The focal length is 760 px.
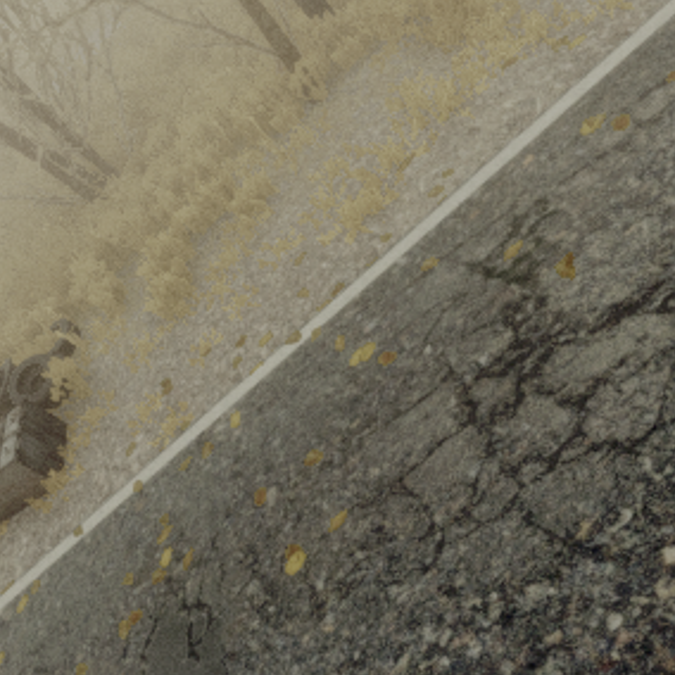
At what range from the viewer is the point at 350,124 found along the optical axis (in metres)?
7.55

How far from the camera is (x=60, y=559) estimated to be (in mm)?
6041

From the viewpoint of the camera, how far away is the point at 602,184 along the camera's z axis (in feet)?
15.8

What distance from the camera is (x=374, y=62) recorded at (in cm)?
789

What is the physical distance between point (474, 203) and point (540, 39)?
1.86 meters

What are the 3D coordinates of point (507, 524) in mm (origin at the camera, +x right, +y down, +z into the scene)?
(851, 950, 3754)

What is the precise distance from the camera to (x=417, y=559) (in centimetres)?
394

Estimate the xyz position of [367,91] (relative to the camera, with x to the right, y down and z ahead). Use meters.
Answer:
(0.28, -2.35, 7.72)

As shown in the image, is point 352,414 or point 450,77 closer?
point 352,414

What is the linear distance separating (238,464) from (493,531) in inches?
85.1

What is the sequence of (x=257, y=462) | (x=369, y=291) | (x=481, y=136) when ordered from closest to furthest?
(x=257, y=462) < (x=369, y=291) < (x=481, y=136)

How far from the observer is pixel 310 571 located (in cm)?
433

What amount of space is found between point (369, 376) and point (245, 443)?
108 cm

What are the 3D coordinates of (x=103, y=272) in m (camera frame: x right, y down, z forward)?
(-2.60, -0.68, 8.50)

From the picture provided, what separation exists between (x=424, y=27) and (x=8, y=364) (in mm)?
5313

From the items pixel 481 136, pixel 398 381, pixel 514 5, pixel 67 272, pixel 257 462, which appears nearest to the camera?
pixel 398 381

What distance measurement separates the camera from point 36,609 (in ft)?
19.1

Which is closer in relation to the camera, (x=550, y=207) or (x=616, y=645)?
(x=616, y=645)

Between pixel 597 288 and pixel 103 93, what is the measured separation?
9590mm

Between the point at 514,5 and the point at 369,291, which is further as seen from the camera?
the point at 514,5

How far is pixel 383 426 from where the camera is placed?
4687 mm

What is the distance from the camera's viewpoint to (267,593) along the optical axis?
4431 millimetres

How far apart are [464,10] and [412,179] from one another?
73.4 inches
